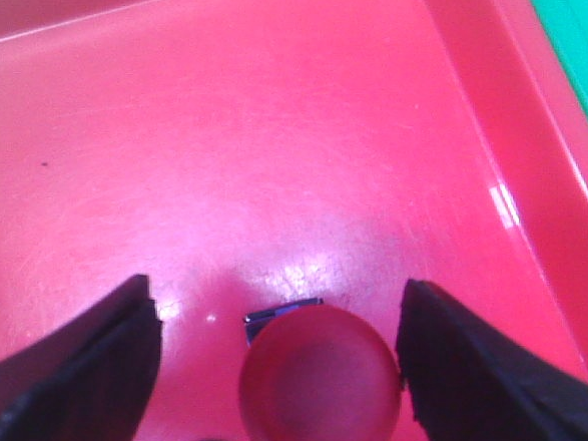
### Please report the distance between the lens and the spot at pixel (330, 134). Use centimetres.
Looks like 20.3 centimeters.

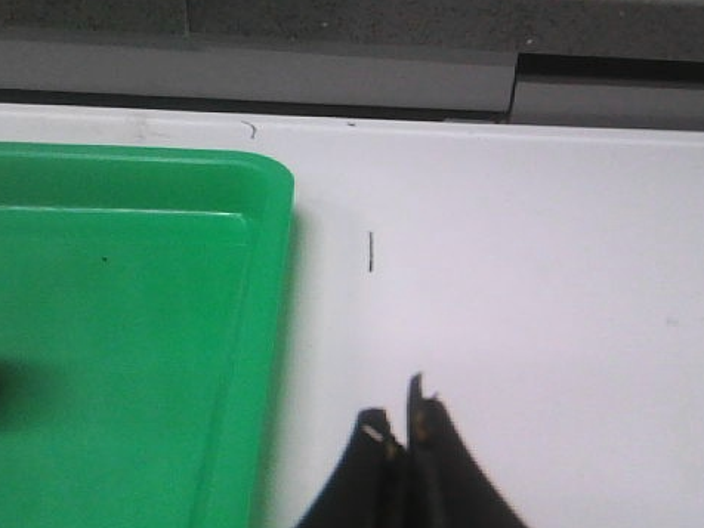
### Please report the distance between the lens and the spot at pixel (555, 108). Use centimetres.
Looks like 52.9 centimeters.

